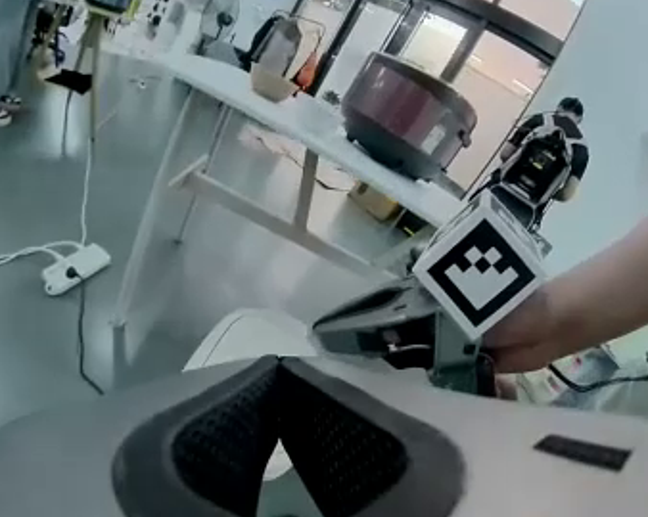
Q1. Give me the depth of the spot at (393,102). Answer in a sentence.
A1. The spot at (393,102) lies at roughly 531 mm from the camera.

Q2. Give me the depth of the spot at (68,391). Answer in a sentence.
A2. The spot at (68,391) lies at roughly 531 mm from the camera.

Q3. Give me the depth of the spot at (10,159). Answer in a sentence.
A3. The spot at (10,159) lies at roughly 799 mm from the camera.

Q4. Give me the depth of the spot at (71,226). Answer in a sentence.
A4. The spot at (71,226) lies at roughly 839 mm from the camera.

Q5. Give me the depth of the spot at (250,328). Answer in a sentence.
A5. The spot at (250,328) lies at roughly 542 mm from the camera.

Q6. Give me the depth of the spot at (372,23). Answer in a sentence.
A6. The spot at (372,23) lies at roughly 3109 mm from the camera.

